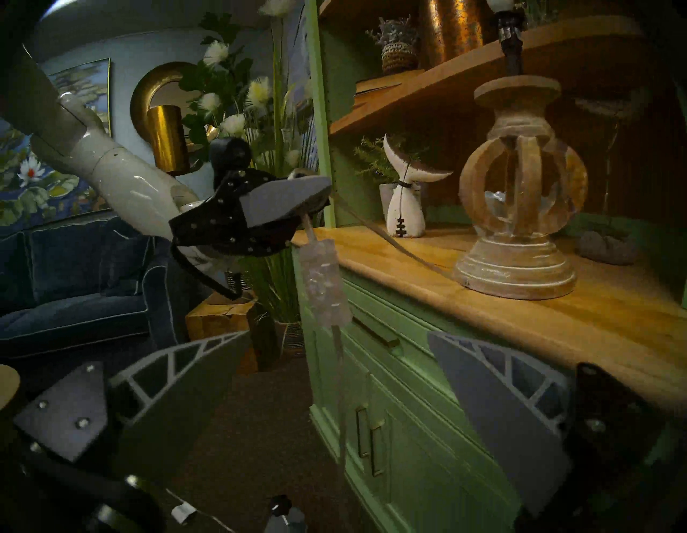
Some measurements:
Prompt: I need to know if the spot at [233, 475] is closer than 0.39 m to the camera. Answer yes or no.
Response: no

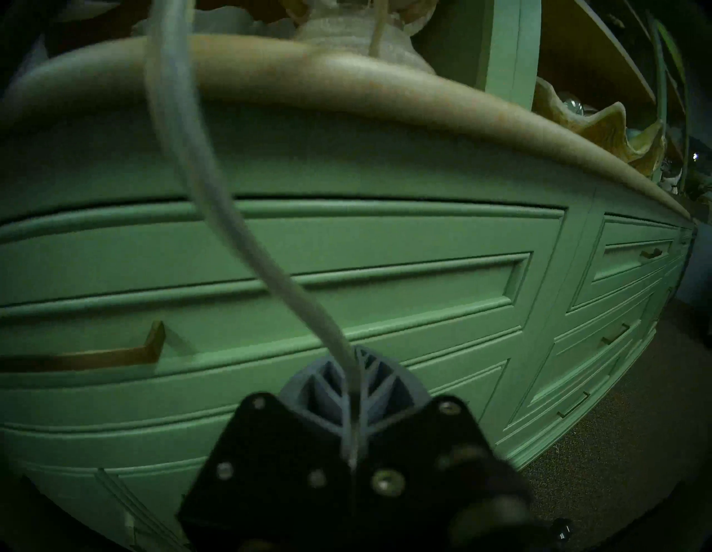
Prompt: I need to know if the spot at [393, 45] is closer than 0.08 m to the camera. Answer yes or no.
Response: no

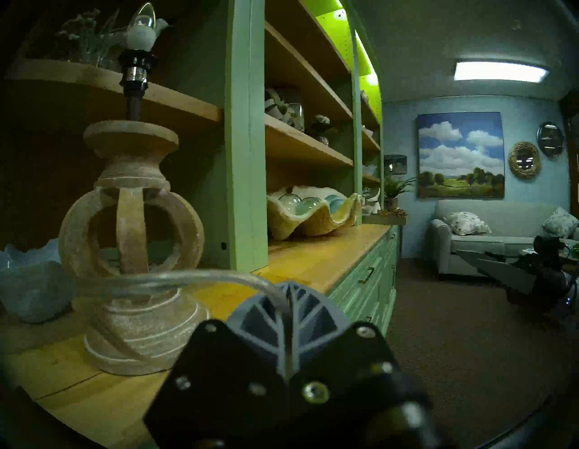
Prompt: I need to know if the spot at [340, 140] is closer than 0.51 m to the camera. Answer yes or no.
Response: no

